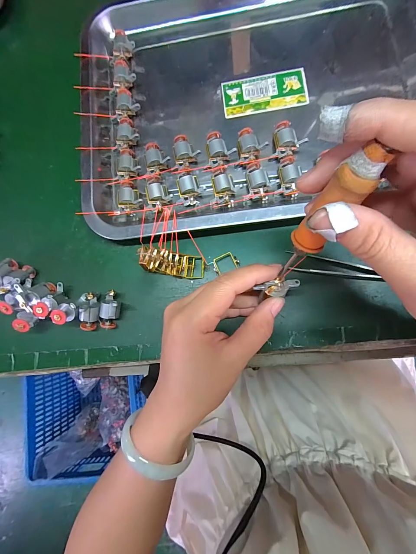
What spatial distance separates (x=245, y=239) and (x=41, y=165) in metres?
0.228

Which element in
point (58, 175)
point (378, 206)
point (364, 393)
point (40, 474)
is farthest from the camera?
point (40, 474)

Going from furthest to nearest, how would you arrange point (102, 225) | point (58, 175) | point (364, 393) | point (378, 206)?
point (364, 393) → point (58, 175) → point (102, 225) → point (378, 206)

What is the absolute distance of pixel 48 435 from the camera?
822 millimetres

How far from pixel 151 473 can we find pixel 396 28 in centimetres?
44.5

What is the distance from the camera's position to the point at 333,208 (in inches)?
4.39

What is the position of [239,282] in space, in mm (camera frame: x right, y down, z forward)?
(20, 3, 167)

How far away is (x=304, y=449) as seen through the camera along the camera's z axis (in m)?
0.296

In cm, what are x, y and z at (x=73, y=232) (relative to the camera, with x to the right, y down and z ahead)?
(-13.6, -4.5, 26.2)

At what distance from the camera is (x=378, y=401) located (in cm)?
34.4

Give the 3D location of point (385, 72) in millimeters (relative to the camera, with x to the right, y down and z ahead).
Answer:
(166, -191, 244)

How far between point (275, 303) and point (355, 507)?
0.166m

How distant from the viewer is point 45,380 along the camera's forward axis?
0.845 meters

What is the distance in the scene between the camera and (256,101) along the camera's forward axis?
0.829 feet

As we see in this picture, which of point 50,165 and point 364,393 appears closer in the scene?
point 50,165

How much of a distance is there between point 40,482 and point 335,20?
1131 mm

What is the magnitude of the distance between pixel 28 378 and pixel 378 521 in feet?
2.952

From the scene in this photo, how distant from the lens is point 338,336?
0.697 feet

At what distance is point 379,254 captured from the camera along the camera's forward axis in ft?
0.361

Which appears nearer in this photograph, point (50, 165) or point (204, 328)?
point (204, 328)

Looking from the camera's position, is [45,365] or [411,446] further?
[411,446]

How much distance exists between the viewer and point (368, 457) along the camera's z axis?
0.286m

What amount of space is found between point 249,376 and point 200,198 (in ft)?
1.068
